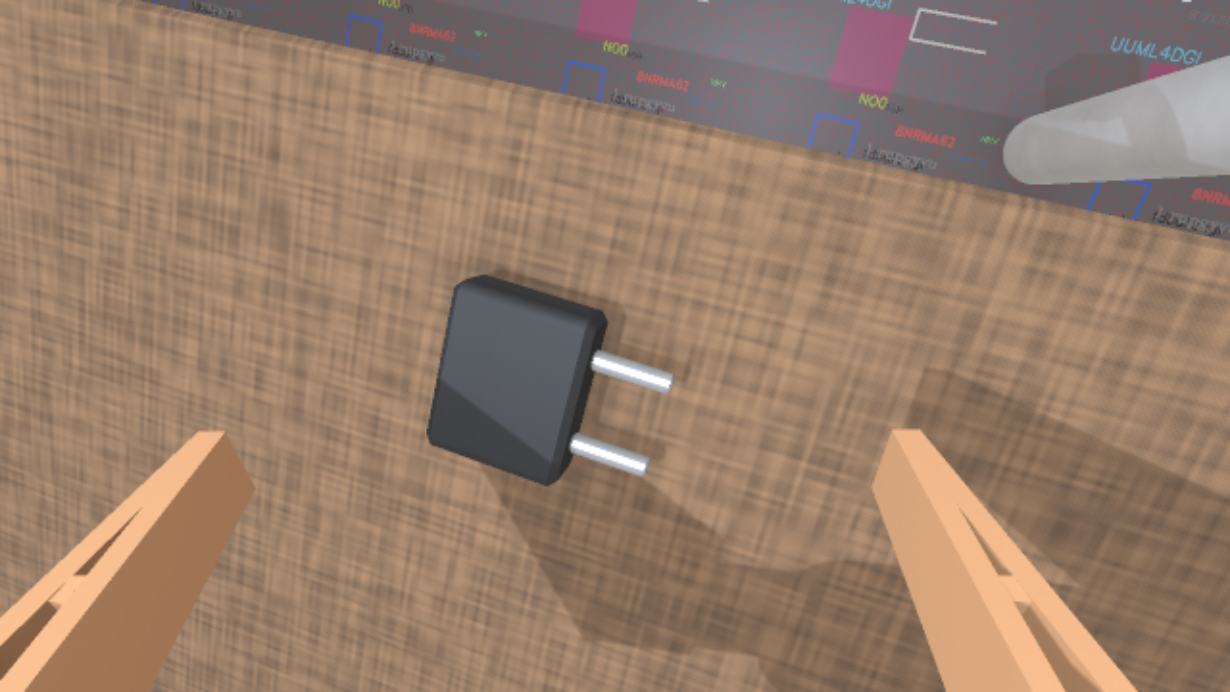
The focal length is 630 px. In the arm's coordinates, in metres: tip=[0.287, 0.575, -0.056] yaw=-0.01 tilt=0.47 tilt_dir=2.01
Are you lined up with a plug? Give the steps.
Plug: pixel (527, 381)
Where the gripper would land: (615, 389)
Gap right in the image ≈ -0.014 m
Gap up in the image ≈ 0.005 m
Image right, in the arm's axes = (cos(yaw), sin(yaw)) = (cos(-0.01), sin(-0.01)) = (1.000, -0.010)
Image up, in the arm's axes = (-sin(yaw), cos(yaw)) = (0.010, 1.000)
Move = gap right × image right + gap up × image up = -0.014 × (1.000, -0.010) + 0.005 × (0.010, 1.000) = (-0.014, 0.005) m
Target = tip + move = (0.287, 0.575) + (-0.014, 0.005) = (0.273, 0.580) m
Length of the move = √((-0.014)² + 0.005²) = 0.015 m
Lined up (within 0.02 m)? 0.015 < 0.02, so yes
